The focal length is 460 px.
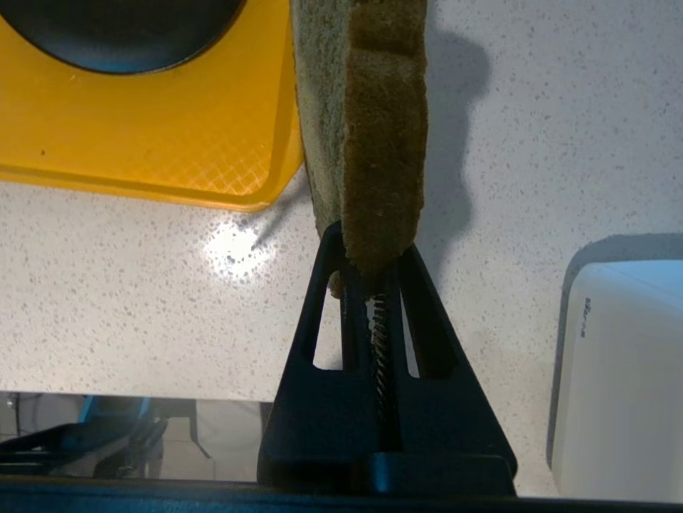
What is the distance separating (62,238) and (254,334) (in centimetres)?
17.7

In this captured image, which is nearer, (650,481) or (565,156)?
(650,481)

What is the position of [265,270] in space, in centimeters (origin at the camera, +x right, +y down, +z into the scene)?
(-6.4, 1.2, 38.5)

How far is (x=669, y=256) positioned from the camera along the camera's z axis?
428 mm

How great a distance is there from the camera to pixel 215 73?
1.152 ft

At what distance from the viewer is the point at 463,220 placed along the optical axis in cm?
39.9

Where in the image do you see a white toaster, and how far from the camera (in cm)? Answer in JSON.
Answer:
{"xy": [660, 378], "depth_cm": 30.7}

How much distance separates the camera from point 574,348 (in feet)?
1.288

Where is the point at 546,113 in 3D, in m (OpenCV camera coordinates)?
(0.170, -0.119, 0.389)

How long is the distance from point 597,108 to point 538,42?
0.249ft

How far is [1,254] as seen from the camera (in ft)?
1.199

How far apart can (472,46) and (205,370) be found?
1.147ft

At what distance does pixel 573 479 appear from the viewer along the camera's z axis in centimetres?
40.4

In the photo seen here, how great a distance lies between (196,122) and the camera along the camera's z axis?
35.7 centimetres

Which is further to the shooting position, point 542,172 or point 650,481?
point 542,172

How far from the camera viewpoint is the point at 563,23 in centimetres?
37.6

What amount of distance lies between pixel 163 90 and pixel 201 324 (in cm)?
19.2
